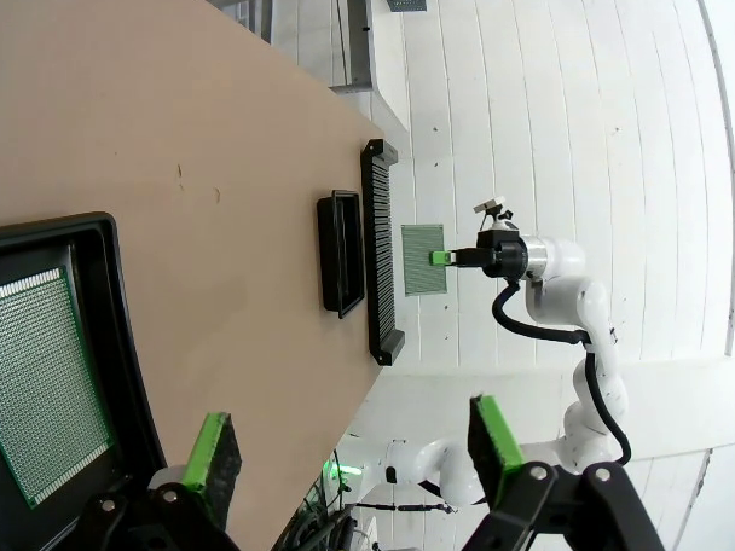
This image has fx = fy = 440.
Can you tell how far the spot at pixel (635, 121) is from the camera, in meters? Answer in a sentence.

The spot at pixel (635, 121) has a depth from the camera of 1.77 m.

Can you tell how far the spot at pixel (484, 367) is from the camera, in meters? Answer in a sentence.

The spot at pixel (484, 367) has a depth from the camera of 2.09 m.

Can you tell how far the spot at pixel (15, 170) is from the camera, in meters? Answer in a sentence.

The spot at pixel (15, 170) has a depth from the camera of 0.17 m.

Can you tell how far the spot at pixel (70, 178) is from the camera, in meters? Answer in a sentence.

The spot at pixel (70, 178) has a depth from the camera of 0.21 m.

Can you tell how far the spot at pixel (288, 328) is from the camera, in meters? Answer in a sentence.

The spot at pixel (288, 328) has a depth from the camera of 0.52 m.

